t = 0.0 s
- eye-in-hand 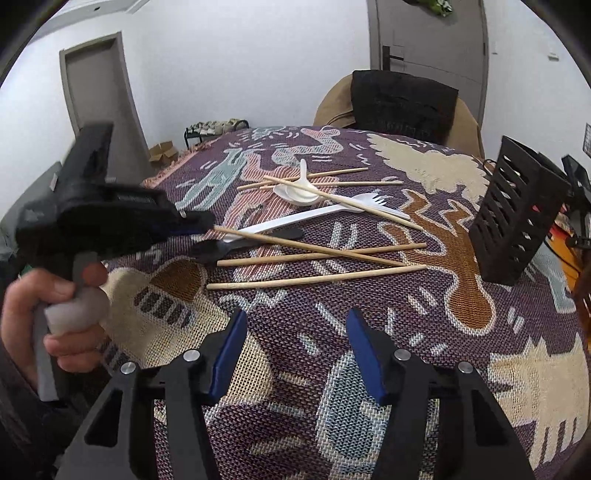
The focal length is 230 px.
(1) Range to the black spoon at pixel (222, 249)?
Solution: 8.1 inches
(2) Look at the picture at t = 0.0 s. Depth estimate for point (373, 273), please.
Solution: 7.0 inches
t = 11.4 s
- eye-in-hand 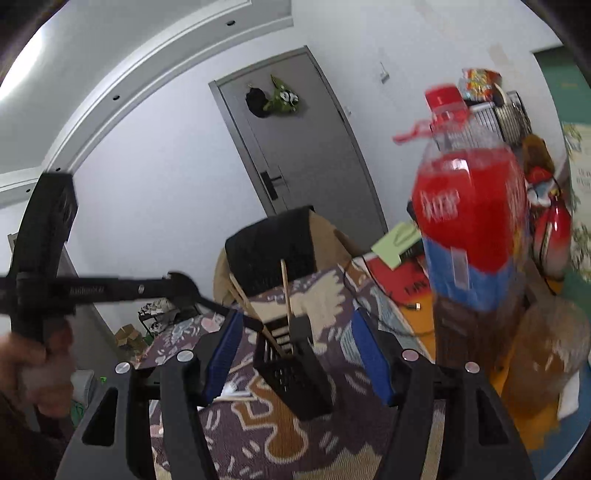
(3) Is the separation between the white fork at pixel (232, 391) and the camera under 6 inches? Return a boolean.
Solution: false
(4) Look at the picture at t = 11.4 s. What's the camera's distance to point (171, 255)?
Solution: 73.5 inches
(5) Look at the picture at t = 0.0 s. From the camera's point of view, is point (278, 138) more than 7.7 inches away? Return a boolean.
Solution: true
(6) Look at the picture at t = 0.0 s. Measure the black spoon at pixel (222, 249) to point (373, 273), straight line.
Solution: 5.3 inches
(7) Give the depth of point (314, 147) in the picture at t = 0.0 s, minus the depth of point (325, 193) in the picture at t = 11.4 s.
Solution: -53.1 inches
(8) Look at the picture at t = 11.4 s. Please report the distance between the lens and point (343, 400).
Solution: 9.5 inches
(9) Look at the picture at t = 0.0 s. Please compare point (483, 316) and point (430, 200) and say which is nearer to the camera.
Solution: point (483, 316)
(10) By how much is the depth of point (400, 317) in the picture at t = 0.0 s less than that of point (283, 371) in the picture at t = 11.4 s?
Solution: 2.0 inches
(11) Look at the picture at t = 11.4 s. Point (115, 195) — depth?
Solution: 65.2 inches
